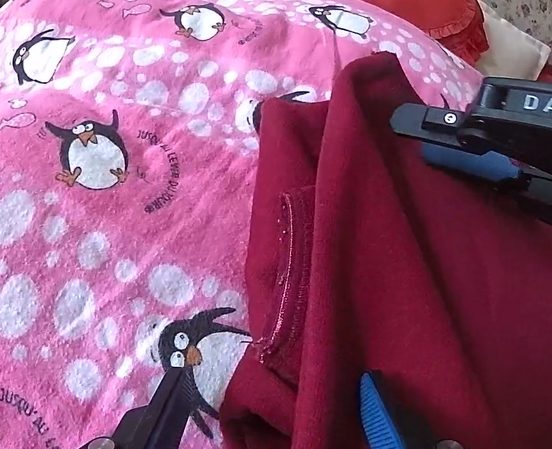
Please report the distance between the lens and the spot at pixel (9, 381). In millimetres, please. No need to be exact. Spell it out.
Ninety-five millimetres.
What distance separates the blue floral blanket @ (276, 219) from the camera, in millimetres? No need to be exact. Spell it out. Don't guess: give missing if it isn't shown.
missing
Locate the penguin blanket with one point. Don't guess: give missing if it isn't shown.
(38, 233)
